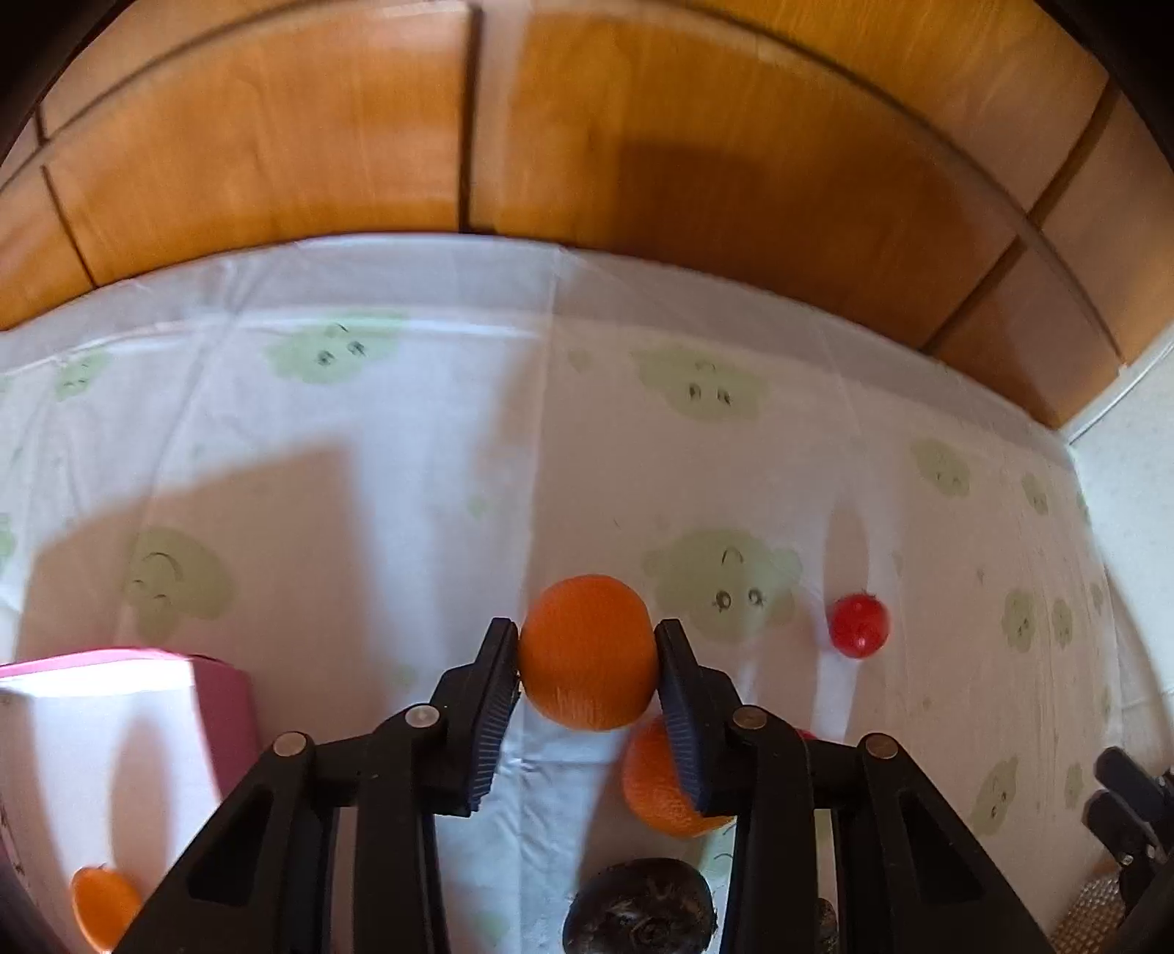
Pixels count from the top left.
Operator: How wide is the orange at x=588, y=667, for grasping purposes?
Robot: ~34 mm.
